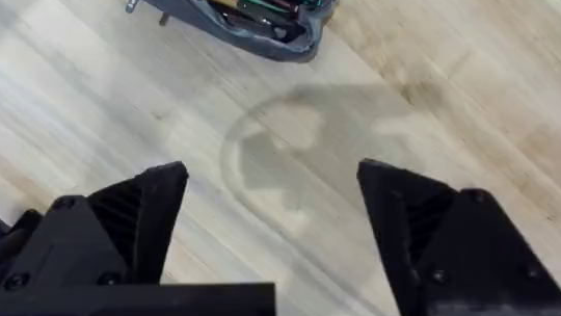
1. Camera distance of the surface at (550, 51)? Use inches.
17.2 inches.
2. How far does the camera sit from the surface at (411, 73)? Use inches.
17.4 inches.
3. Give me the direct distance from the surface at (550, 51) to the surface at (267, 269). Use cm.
42.1 centimetres.
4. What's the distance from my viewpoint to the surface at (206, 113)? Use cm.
45.2 centimetres.
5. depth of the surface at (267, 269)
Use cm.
49.1 centimetres.
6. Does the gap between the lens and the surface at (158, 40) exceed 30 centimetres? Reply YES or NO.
YES.
